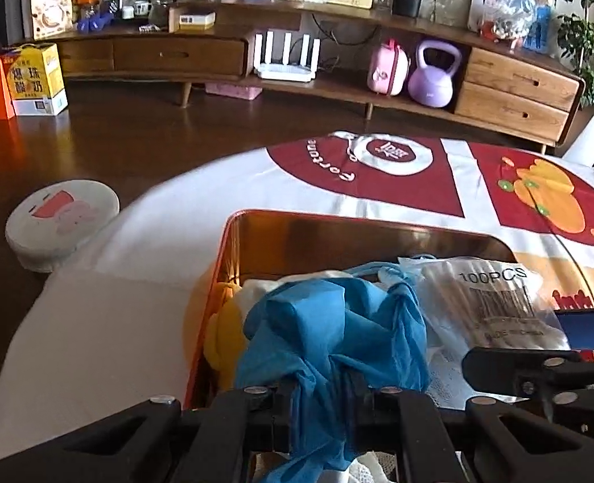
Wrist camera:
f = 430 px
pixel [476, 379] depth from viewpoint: 14.9 centimetres
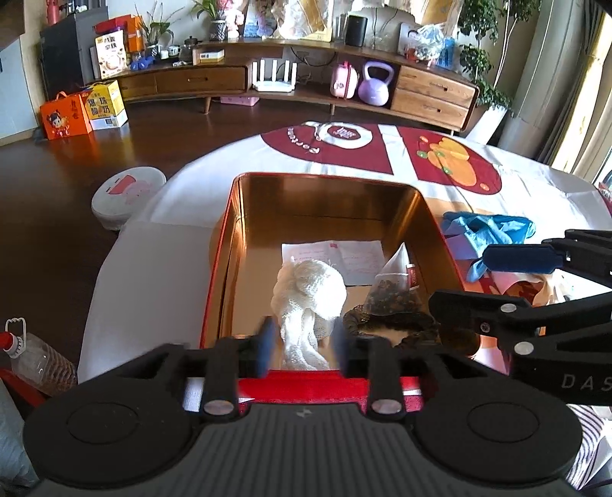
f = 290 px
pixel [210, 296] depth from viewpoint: 17.0 centimetres
